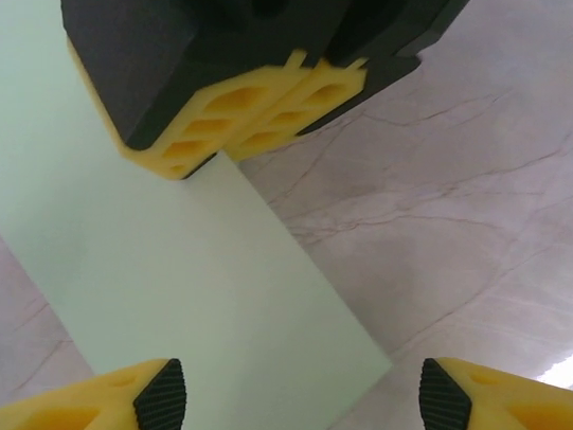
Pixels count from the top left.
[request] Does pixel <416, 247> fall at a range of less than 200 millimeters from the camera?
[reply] Yep.
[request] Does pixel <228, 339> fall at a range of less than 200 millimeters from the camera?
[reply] Yep.
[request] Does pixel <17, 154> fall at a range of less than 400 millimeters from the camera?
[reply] Yep.
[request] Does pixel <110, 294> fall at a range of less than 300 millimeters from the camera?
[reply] Yep.
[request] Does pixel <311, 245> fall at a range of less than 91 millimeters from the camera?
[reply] Nope.
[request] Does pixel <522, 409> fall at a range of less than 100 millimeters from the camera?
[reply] Yep.
